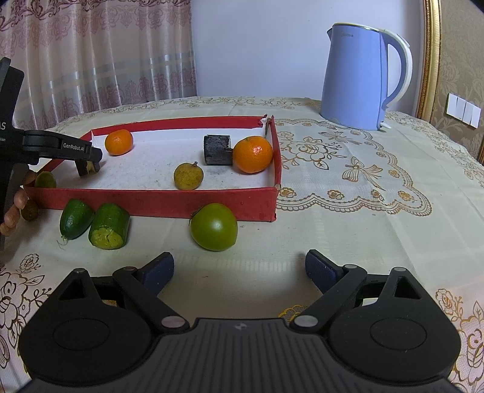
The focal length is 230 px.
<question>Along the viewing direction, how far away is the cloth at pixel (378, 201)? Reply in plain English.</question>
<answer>Maybe 8.5 inches.</answer>
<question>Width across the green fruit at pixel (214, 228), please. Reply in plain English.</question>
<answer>That'd be about 1.4 inches.</answer>
